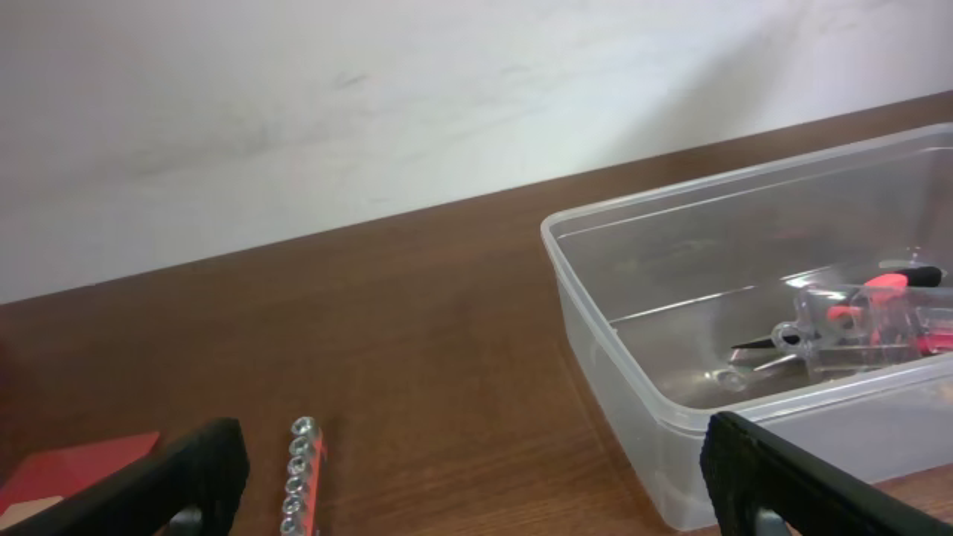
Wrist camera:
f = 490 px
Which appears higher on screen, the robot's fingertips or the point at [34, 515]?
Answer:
the robot's fingertips
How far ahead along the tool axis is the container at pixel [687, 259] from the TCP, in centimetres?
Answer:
~25.1 cm
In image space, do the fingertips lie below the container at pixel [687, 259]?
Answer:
yes
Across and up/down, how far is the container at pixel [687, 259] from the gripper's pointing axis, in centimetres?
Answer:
right 15.4 cm / down 7.8 cm
